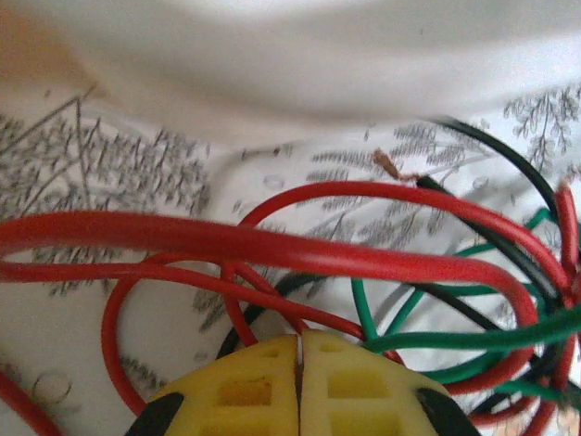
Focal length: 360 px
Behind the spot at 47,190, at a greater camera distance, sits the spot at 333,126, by 2.1 centimeters.
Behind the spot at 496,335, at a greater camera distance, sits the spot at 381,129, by 3.5 centimeters.
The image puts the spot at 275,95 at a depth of 10.0 centimeters.
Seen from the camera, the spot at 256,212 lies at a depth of 9.5 centimeters.
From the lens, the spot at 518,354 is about 8.6 centimeters away.
